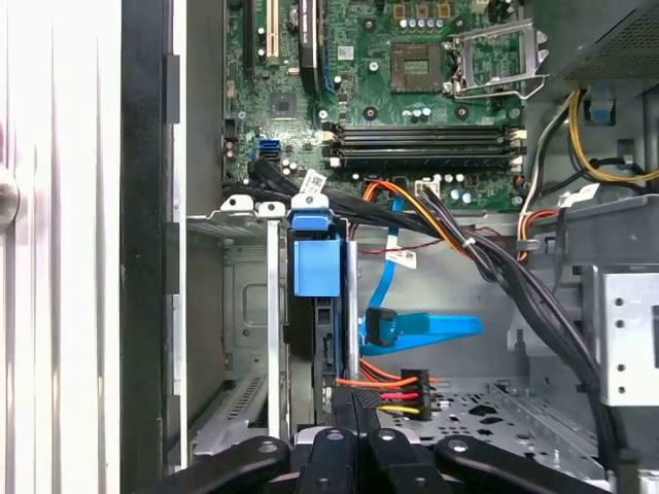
| viewer distance to the spot at pixel (590, 125) | 13.5 inches. |
| the spot at pixel (48, 96) depth | 14.0 inches. |
| Euclidean the spot at pixel (590, 125)–the spot at pixel (484, 207) | 4.7 inches. |
| distance camera to the spot at pixel (63, 93) | 14.0 inches. |
| the spot at pixel (497, 198) camera range | 13.0 inches. |
| straight-line distance the spot at pixel (497, 198) to the spot at pixel (510, 71) | 4.1 inches. |
